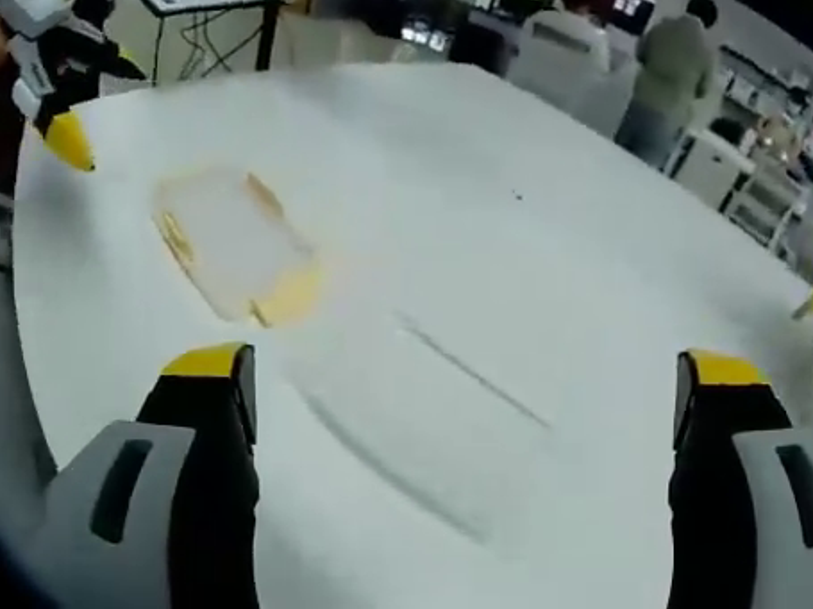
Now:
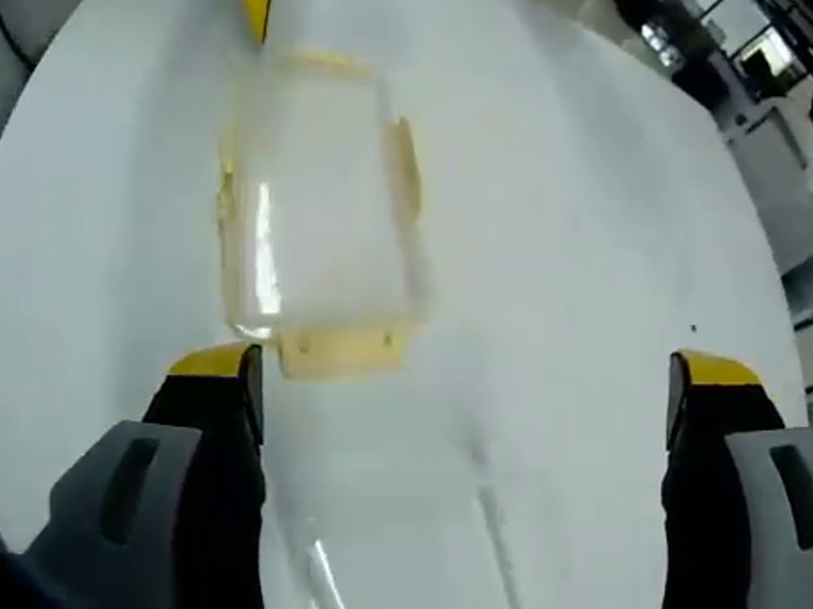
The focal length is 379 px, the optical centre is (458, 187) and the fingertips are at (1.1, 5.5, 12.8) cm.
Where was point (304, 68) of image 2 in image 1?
[173, 186]
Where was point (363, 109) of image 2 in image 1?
[224, 186]
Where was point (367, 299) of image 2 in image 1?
[281, 269]
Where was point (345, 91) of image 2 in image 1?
[206, 184]
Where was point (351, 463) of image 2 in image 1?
[316, 349]
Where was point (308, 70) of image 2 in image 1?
[176, 186]
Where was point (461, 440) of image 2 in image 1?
[382, 311]
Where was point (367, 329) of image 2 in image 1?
[289, 283]
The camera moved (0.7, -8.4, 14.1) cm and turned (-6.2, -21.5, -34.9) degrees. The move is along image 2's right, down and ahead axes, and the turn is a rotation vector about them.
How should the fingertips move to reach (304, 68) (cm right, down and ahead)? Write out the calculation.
In image 1: (173, 186)
Lens distortion: too large to triangulate
Depth ≈ 23.6 cm
Right of the camera ≈ -10.5 cm
Down from the camera ≈ -8.2 cm
Offset = (right, down, depth) − fingertips = (-10.5, -8.2, 23.6) − (1.1, 5.5, 12.8) = (-11.6, -13.7, 10.8) cm
Between the fingers? no
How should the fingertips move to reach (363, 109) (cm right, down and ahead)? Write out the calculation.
In image 1: (224, 186)
Lens distortion: too large to triangulate
Depth ≈ 24.7 cm
Right of the camera ≈ -6.4 cm
Down from the camera ≈ -5.3 cm
Offset = (right, down, depth) − fingertips = (-6.4, -5.3, 24.7) − (1.1, 5.5, 12.8) = (-7.5, -10.8, 11.9) cm
Between the fingers? no
